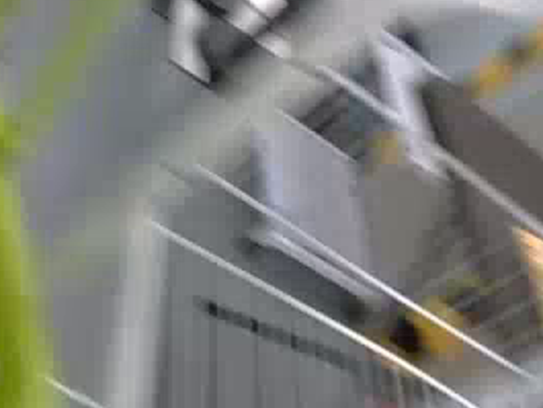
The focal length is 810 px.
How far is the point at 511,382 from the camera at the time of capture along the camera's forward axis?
0.471 metres

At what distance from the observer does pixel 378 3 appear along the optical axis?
0.288 m

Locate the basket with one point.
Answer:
(9, 359)

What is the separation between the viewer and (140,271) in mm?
330

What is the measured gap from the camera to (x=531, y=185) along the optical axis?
141.6 cm

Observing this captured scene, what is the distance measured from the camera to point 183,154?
339mm

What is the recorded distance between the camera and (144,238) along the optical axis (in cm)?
34.4

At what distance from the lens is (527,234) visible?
1.154 meters
